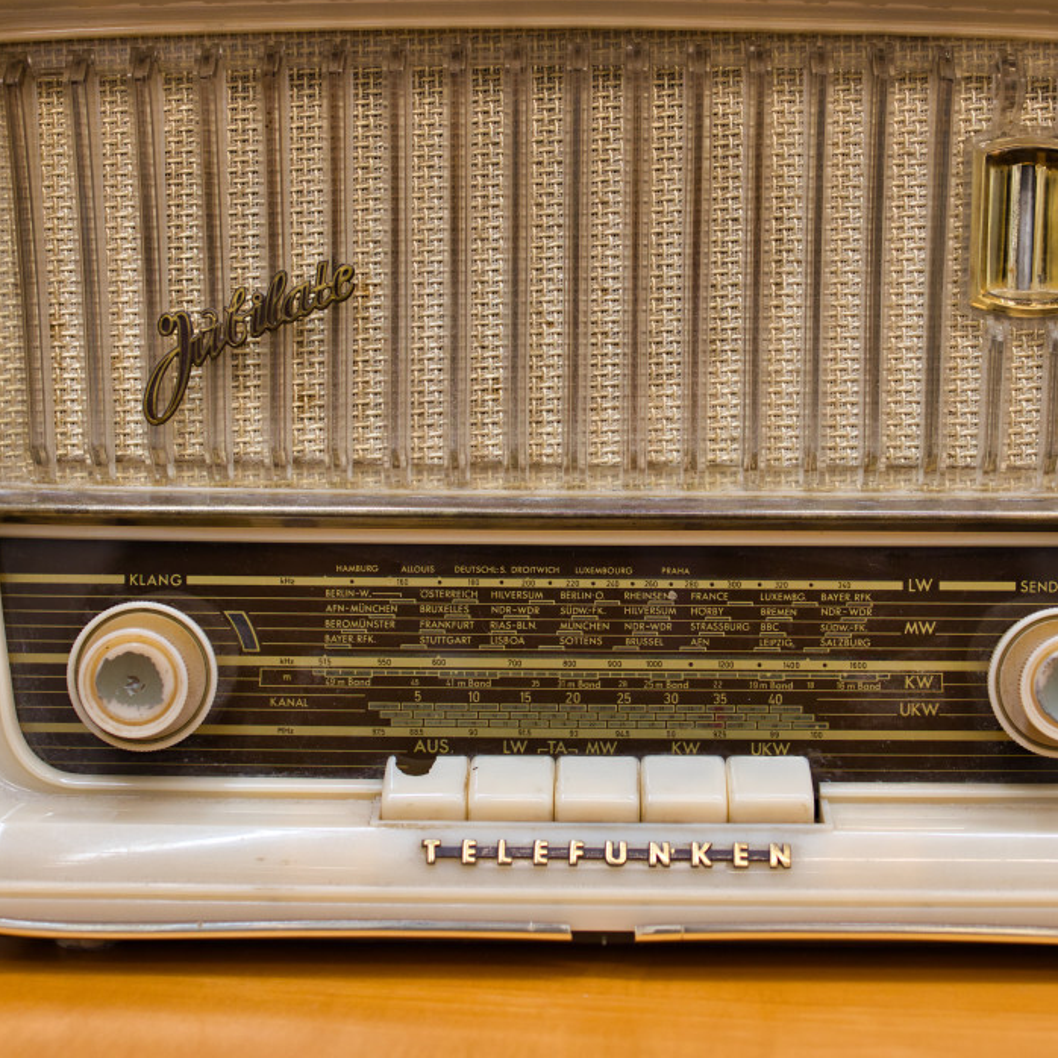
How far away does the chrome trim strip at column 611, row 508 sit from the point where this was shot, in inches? approx. 13.5 in
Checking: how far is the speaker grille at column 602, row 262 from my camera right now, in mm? approx. 347 mm
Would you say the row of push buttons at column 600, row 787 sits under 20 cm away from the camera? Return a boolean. false
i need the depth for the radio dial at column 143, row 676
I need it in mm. approx. 351 mm
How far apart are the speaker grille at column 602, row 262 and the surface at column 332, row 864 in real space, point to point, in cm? approx. 16.4 cm
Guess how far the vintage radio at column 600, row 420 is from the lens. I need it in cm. approx. 35.1 cm
